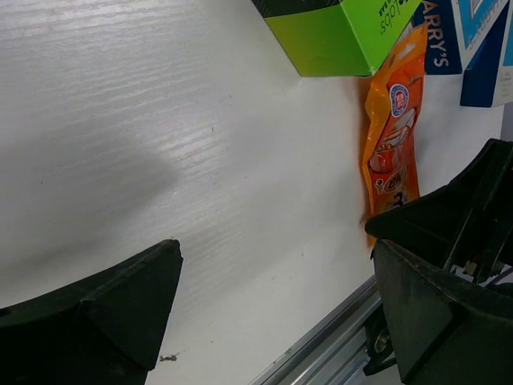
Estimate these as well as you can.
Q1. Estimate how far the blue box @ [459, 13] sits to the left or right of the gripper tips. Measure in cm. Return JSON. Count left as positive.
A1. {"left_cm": -13.6}

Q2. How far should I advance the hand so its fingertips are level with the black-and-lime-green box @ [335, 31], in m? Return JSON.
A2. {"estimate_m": 0.093}

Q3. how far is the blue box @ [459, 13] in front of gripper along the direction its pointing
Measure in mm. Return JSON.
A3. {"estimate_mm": 202}

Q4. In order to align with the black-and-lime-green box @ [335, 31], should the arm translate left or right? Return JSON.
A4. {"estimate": "right"}

